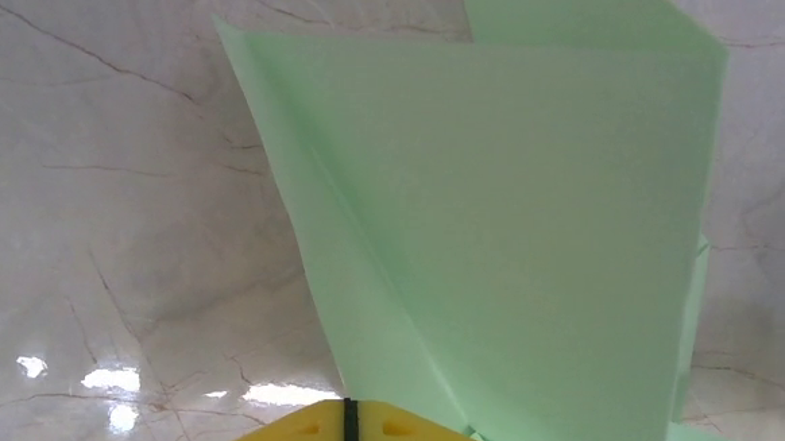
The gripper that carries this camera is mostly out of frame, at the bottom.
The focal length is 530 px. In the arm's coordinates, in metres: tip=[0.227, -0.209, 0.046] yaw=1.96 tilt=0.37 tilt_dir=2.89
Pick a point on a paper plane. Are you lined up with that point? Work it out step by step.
Paper plane: pixel (518, 202)
Going straight down, the gripper lands at: (321, 362)
Gap right in the image: about 0.047 m
Gap up in the image: about 0.037 m
Image right, in the arm's axes = (cos(yaw), sin(yaw)) = (cos(1.96), sin(1.96)) = (-0.379, 0.925)
Image up, in the arm's axes = (-sin(yaw), cos(yaw)) = (-0.925, -0.379)
Move = gap right * image right + gap up * image up = 0.047 * (-0.379, 0.925) + 0.037 * (-0.925, -0.379) = (-0.052, 0.029) m
New position = tip + move = (0.227, -0.209) + (-0.052, 0.029) = (0.175, -0.180) m
Distance to move = sqrt((-0.052)^2 + 0.029^2) = 0.060 m
Lined up (within 0.02 m)? 0.060 >= 0.02, so no
